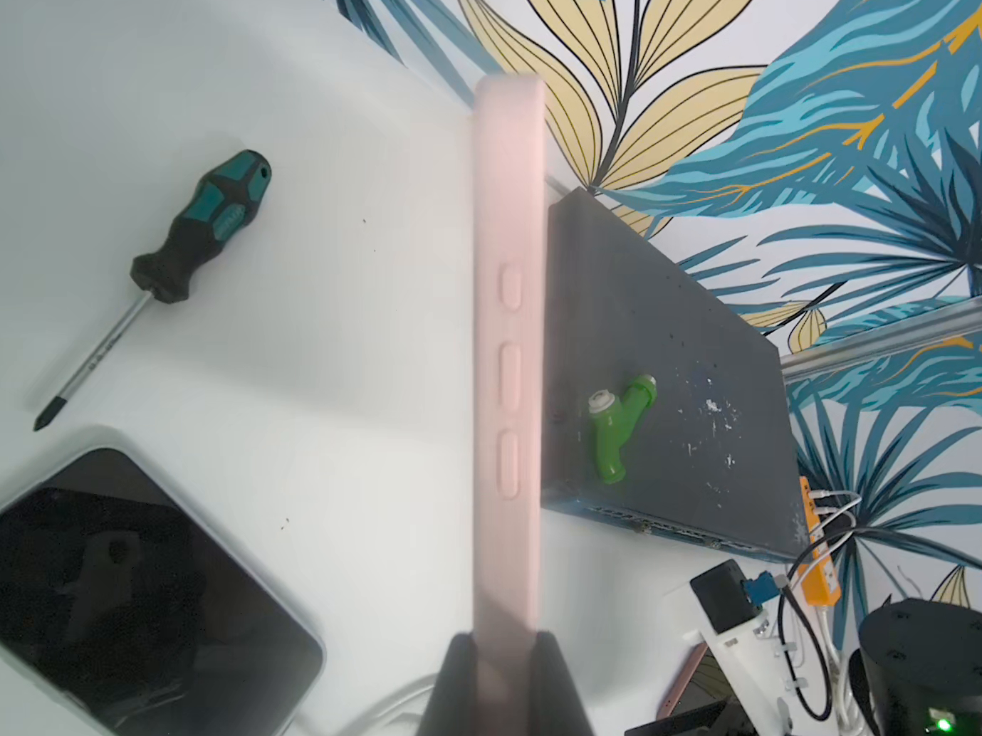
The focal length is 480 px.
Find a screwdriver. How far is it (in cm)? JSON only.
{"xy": [172, 266], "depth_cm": 23.7}
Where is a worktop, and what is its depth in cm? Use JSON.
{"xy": [335, 436], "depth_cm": 29.0}
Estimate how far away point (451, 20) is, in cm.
40.0
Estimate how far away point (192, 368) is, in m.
0.25
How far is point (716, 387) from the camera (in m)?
0.55
